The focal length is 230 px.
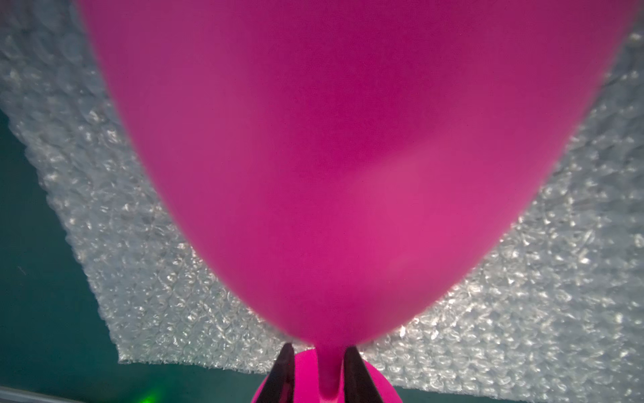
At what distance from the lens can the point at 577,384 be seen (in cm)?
12.3

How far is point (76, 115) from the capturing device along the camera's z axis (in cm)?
9.7

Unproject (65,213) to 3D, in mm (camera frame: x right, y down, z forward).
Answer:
(-132, 3, 117)

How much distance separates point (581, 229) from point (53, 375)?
0.360 meters

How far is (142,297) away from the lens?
136 millimetres

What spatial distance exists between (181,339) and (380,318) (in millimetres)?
130

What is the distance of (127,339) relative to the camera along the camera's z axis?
156 mm

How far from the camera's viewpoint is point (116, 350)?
16.3 centimetres

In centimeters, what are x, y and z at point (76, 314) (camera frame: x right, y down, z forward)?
(-16.5, 6.8, 15.2)

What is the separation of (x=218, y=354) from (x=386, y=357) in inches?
4.30

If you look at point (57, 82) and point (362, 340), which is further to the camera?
point (362, 340)

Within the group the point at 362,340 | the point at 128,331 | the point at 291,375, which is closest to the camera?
the point at 291,375

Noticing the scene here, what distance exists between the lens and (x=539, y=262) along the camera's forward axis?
3.91 inches

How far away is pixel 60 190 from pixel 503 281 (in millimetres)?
220

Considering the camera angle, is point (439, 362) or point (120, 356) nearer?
point (439, 362)

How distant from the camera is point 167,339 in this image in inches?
5.92

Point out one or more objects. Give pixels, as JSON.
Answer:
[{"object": "cup", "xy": [348, 156]}]

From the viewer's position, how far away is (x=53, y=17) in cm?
8.5
